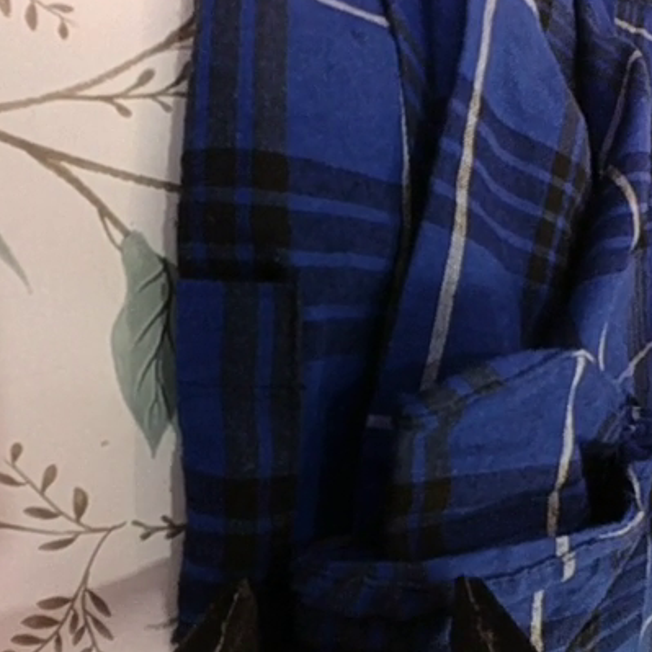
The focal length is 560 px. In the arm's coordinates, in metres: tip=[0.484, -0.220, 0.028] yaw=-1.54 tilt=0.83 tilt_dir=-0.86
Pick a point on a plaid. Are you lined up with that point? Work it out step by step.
Plaid: pixel (427, 308)
Going straight down, the gripper lands at: (356, 602)
Error right in the picture ≈ 0.027 m
Error up in the picture ≈ 0.055 m
Picture right, in the arm's axes = (cos(yaw), sin(yaw)) = (cos(-1.54), sin(-1.54)) = (0.031, -1.000)
Picture up, in the arm's axes = (-sin(yaw), cos(yaw)) = (1.000, 0.031)
Move = error right × picture right + error up × picture up = 0.027 × (0.031, -1.000) + 0.055 × (1.000, 0.031) = (0.056, -0.025) m
Target = tip + move = (0.484, -0.220) + (0.056, -0.025) = (0.540, -0.245) m
Length of the move = √(0.056² + (-0.025)²) = 0.061 m
Lined up (within 0.02 m)? 0.061 ≥ 0.02, so no
